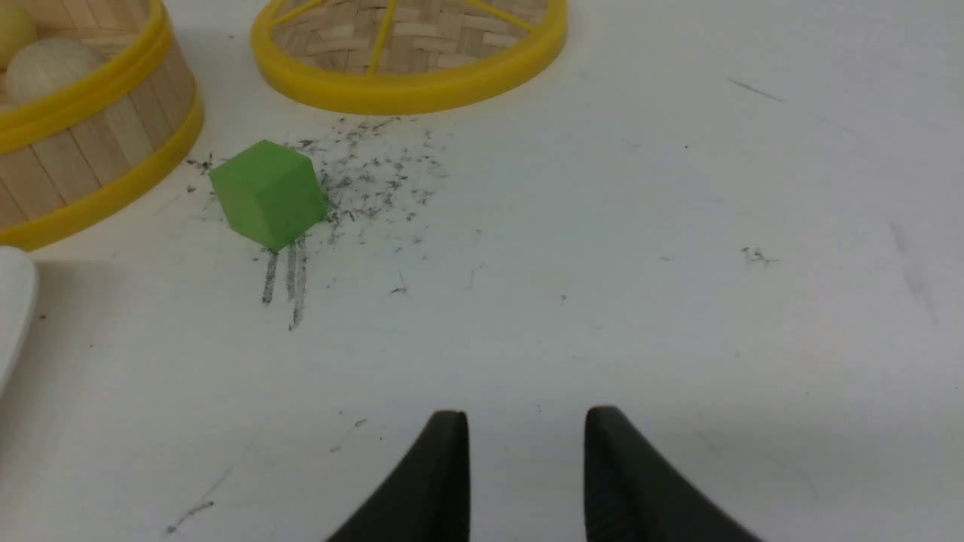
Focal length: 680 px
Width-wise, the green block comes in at 49 mm.
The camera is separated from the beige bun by 355 mm.
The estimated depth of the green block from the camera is 306 mm.
